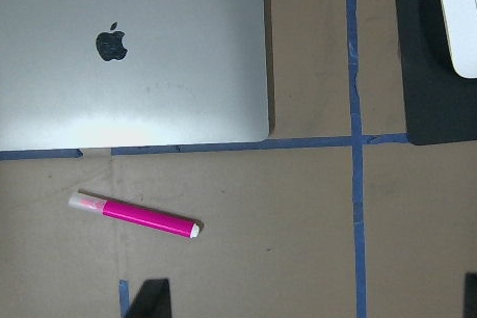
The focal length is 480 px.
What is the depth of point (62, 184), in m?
0.499
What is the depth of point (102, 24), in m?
0.478
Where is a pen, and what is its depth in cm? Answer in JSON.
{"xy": [115, 210], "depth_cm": 49.1}
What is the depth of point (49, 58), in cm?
48.2
